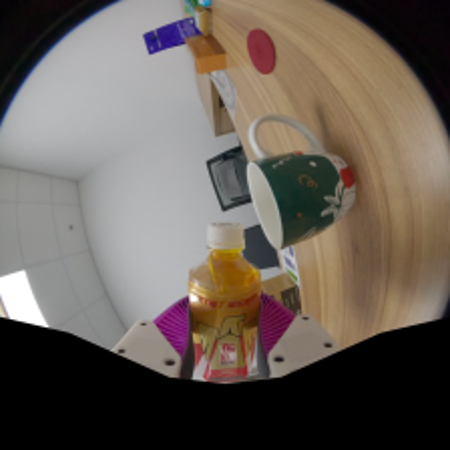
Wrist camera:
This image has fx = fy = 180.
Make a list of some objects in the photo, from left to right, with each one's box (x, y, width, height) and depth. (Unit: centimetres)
1. cardboard box: [197, 74, 38, 63], 100.4 cm
2. green ceramic mug: [247, 115, 109, 134], 12.6 cm
3. cardboard box: [261, 273, 40, 42], 44.7 cm

